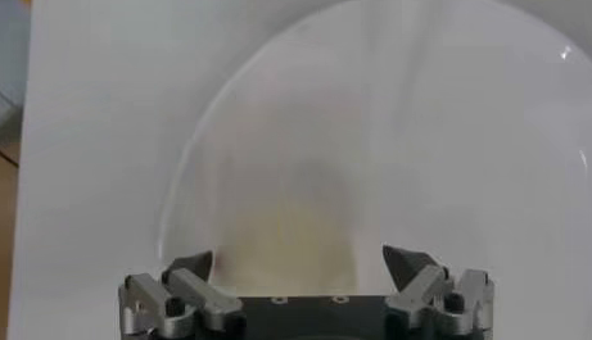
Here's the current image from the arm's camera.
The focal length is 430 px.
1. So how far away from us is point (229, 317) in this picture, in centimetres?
14.9 cm
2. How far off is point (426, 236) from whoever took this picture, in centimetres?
27.6 cm
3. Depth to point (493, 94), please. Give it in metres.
0.274 m
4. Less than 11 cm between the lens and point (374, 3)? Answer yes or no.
no
